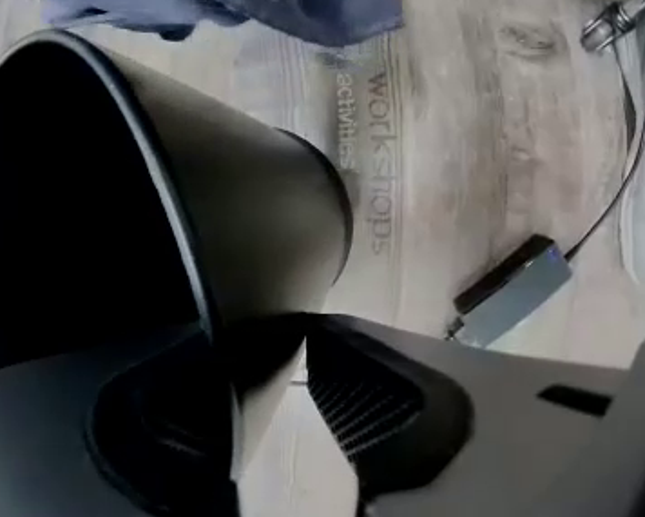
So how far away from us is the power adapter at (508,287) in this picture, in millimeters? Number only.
251
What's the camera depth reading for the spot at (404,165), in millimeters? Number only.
268
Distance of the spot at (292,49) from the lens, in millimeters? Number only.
248
